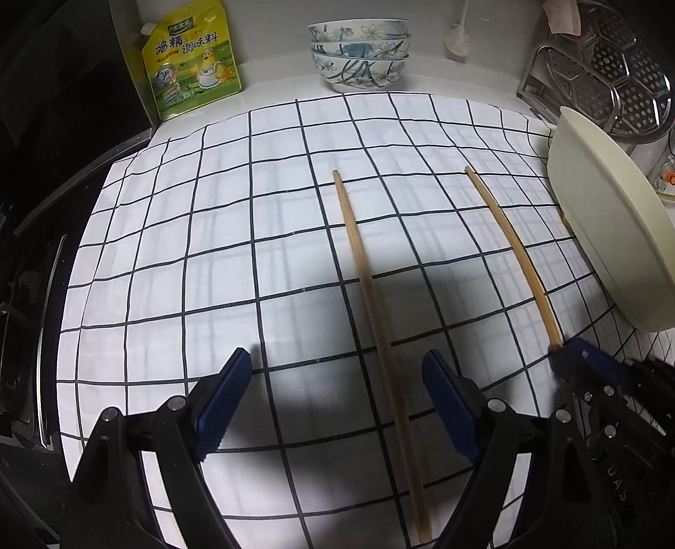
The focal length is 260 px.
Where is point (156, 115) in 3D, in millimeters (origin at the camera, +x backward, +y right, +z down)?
(-239, -254, -237)

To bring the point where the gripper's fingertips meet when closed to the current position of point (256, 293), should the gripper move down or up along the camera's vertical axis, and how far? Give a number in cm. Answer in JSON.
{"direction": "up", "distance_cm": 2.9}

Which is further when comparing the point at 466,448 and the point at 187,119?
the point at 187,119

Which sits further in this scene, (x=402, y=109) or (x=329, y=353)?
(x=402, y=109)

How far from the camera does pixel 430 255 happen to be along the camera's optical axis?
0.150 metres

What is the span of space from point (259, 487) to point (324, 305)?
0.102 meters

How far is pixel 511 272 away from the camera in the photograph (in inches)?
5.78

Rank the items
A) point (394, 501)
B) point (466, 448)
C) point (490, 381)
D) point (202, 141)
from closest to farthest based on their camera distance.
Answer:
point (466, 448), point (394, 501), point (490, 381), point (202, 141)

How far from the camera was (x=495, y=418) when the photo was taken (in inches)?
2.43

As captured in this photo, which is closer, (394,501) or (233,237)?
(394,501)

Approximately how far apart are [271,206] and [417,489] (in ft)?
0.622

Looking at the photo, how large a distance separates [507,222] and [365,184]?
11.6 centimetres

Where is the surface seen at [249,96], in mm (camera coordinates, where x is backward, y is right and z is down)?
(-266, -118, -250)

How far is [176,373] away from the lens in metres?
0.117

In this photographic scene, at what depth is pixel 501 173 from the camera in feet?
0.638

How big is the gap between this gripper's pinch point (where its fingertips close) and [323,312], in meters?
0.021

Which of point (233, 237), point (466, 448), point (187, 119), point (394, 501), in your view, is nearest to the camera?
point (466, 448)

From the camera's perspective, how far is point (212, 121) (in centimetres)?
23.8

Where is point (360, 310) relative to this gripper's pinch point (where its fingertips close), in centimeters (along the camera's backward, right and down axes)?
(-0.4, 1.3, -2.0)

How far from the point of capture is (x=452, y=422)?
0.075 metres

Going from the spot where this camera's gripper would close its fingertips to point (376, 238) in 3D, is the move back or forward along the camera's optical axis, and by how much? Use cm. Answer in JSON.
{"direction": "forward", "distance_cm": 2.4}

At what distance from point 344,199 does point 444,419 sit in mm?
141

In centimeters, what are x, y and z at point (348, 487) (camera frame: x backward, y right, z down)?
(-9.5, 0.5, 9.7)

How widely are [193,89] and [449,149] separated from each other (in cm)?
33.2

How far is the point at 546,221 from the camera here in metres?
0.171

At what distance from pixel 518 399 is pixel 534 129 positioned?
332 millimetres

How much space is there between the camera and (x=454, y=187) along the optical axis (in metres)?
0.180
